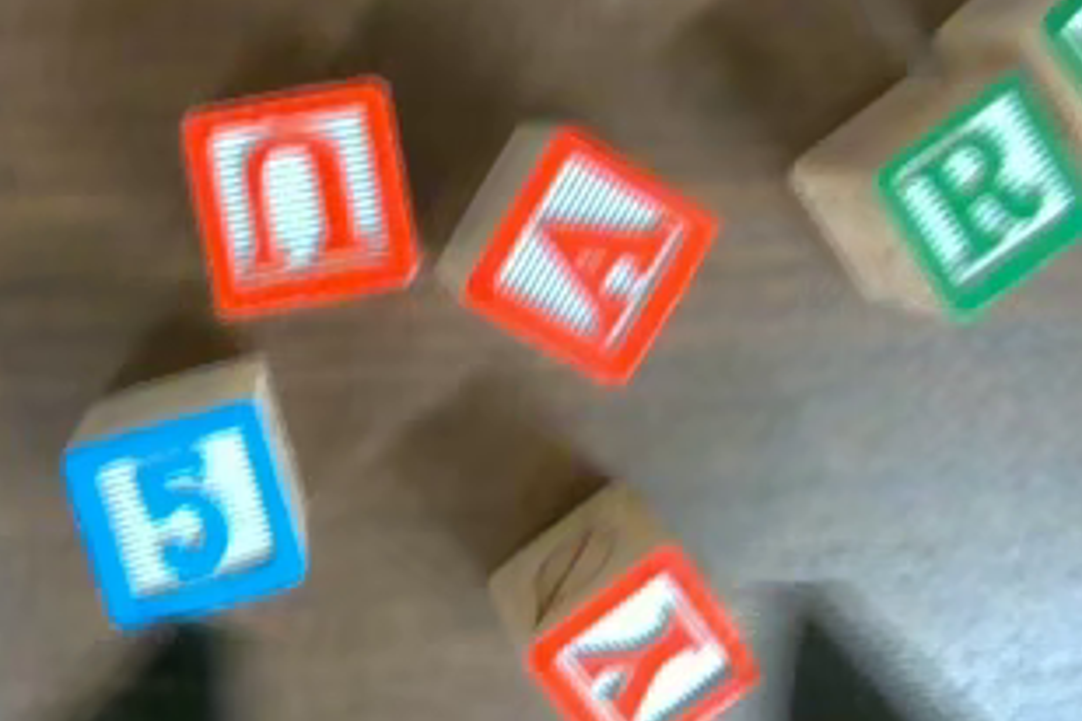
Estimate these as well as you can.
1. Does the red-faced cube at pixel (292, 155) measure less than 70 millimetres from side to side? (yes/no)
yes
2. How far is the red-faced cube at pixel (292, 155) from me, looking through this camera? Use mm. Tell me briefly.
164 millimetres, roughly.
